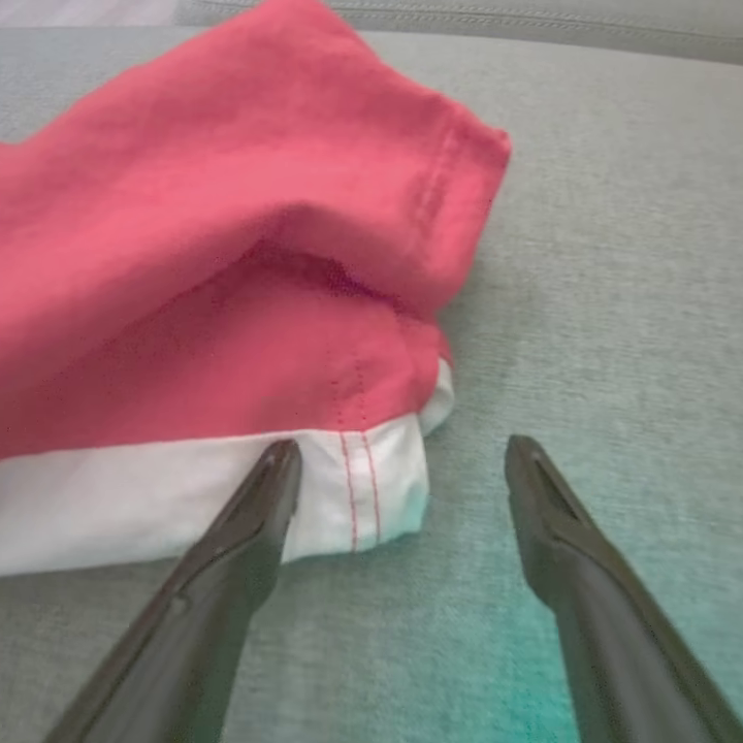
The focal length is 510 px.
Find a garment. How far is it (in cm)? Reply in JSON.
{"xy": [41, 311], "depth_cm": 8.3}
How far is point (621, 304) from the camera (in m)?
0.154
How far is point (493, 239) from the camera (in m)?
0.166
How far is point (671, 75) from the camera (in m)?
0.249
